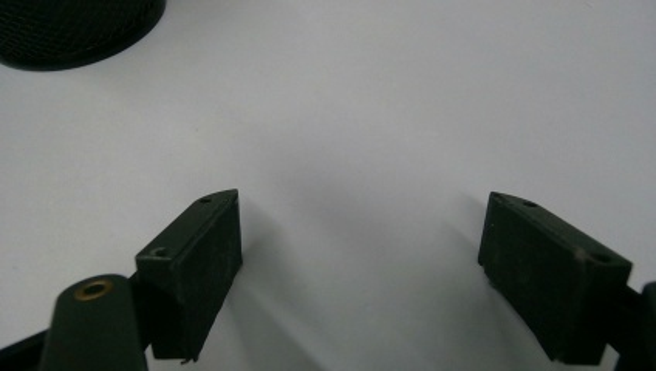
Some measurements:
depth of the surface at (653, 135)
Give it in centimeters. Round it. 13 cm
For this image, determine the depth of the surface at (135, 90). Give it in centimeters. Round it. 14 cm
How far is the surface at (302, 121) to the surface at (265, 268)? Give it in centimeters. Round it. 6 cm
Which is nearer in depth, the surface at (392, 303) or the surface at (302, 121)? the surface at (392, 303)
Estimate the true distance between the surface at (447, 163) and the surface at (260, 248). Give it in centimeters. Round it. 7 cm
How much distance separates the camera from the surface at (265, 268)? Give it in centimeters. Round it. 10 cm
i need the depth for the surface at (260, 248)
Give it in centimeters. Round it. 10 cm
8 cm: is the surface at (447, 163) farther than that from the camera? yes
